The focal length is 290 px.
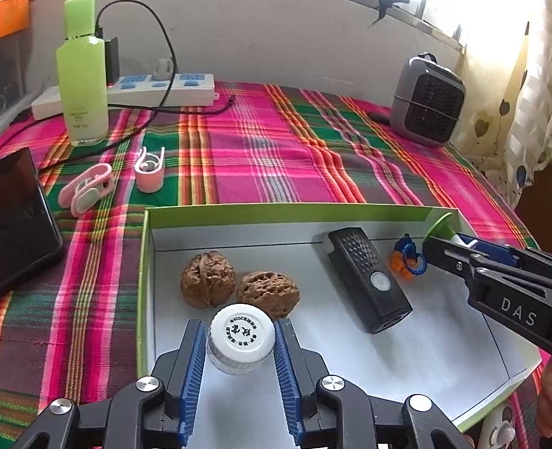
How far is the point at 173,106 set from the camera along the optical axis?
327 mm

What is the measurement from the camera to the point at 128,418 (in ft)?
0.18

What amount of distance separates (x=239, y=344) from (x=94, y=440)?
0.06m

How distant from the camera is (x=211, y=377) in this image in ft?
0.39

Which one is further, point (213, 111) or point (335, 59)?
point (335, 59)

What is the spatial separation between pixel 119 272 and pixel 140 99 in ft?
0.82

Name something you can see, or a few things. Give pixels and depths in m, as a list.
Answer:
- green bottle [82,74]: 0.195 m
- black phone [6,221]: 0.142 m
- small blue-and-orange trinket [407,260]: 0.188 m
- small white-capped jar [241,331]: 0.108 m
- power strip [153,88]: 0.311 m
- shallow green-rimmed box [286,212]: 0.171 m

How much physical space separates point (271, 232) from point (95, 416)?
0.456ft

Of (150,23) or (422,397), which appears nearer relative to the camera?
(422,397)

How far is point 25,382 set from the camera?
0.291ft

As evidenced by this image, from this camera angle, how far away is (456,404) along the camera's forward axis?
12.9 cm

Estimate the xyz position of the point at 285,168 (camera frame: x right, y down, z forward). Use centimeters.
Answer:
(1.0, -5.1, 26.3)

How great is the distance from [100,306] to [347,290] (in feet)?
0.47

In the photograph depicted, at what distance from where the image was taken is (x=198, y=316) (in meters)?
0.14

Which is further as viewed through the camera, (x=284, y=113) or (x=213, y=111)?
(x=284, y=113)

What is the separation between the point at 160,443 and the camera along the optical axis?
0.06 metres

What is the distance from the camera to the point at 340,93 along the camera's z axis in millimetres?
575

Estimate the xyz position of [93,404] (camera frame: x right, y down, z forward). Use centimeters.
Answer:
(-5.2, 5.1, 6.0)
